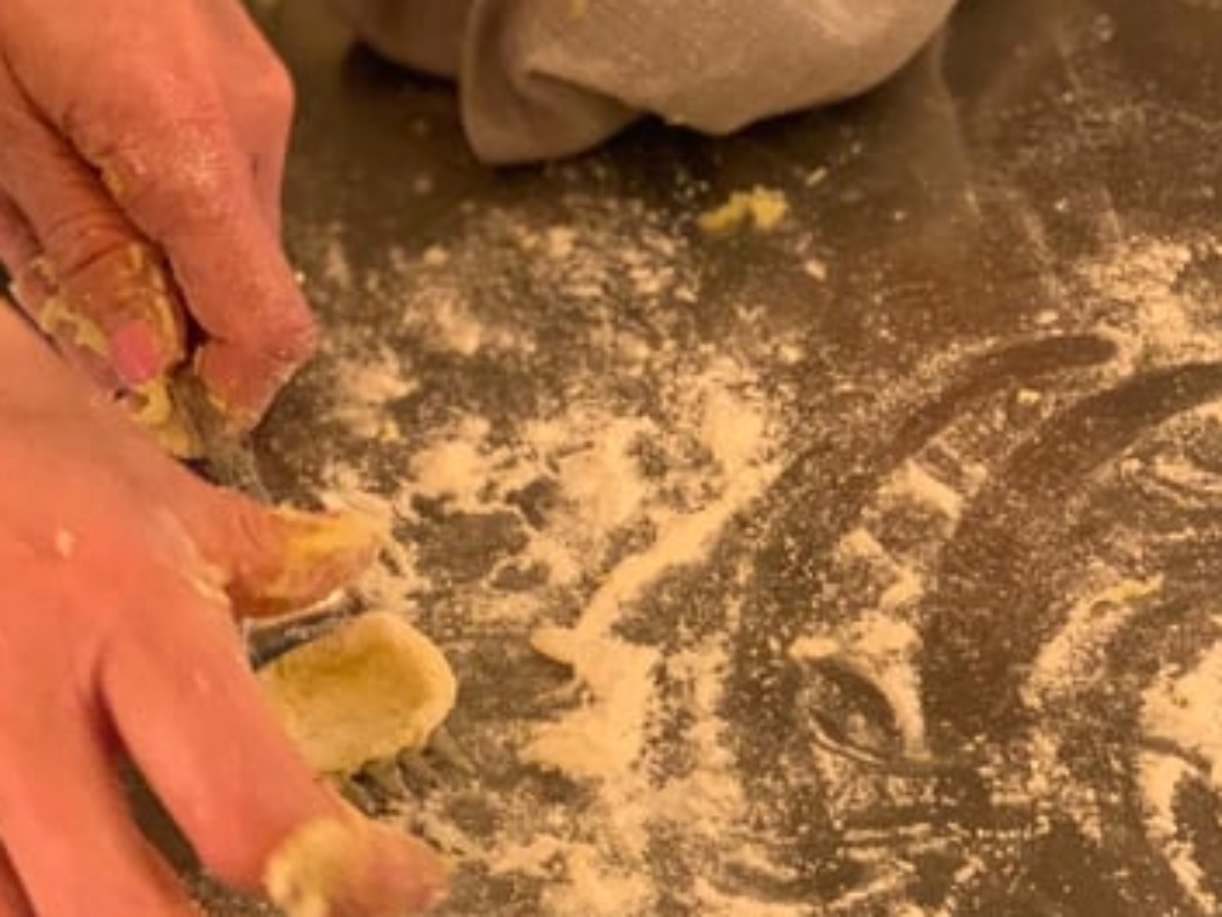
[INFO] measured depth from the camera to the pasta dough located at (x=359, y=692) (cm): 66
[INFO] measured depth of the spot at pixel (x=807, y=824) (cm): 64
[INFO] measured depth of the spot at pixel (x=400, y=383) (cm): 74
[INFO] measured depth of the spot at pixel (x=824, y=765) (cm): 65
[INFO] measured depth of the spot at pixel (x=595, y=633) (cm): 68
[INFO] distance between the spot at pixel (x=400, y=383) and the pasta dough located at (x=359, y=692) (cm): 10
